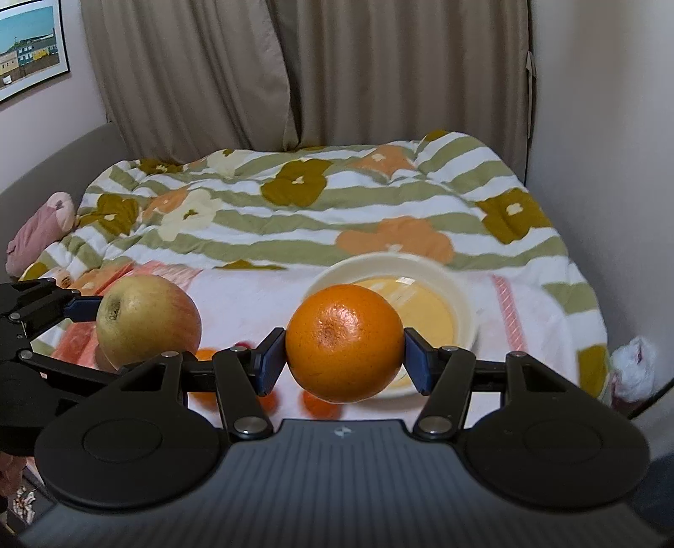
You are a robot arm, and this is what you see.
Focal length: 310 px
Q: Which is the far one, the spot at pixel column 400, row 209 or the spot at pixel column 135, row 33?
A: spot at pixel column 135, row 33
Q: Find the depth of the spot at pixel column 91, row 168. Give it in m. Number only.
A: 1.146
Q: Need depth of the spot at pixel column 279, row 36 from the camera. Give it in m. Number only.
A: 1.019
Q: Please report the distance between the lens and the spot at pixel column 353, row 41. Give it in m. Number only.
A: 1.064
